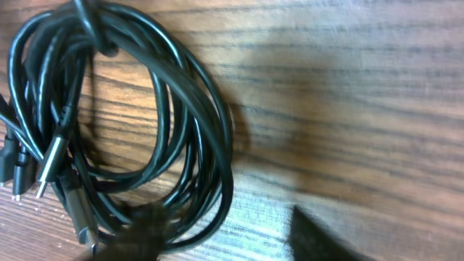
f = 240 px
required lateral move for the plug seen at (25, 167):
Left
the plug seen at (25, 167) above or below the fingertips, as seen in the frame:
Above
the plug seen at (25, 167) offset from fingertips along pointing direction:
0.04 metres
